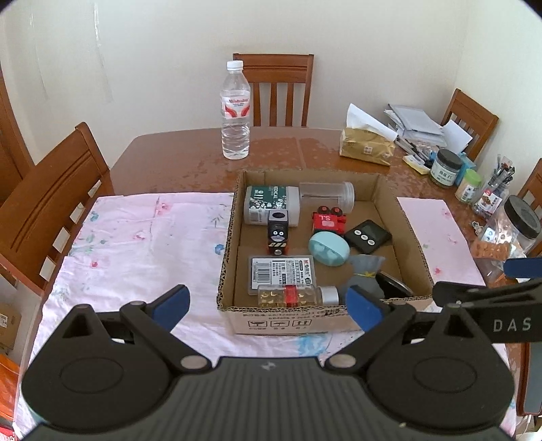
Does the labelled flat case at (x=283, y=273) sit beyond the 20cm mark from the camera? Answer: yes
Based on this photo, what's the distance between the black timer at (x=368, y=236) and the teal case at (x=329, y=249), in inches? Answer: Straight line: 3.2in.
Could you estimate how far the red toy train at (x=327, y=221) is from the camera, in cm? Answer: I'd say 36.4cm.
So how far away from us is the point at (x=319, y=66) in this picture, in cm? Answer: Looks like 106.0cm.
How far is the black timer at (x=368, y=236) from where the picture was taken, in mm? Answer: Maybe 365mm.
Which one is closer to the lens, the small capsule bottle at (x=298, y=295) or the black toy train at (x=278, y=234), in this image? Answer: Closer: the small capsule bottle
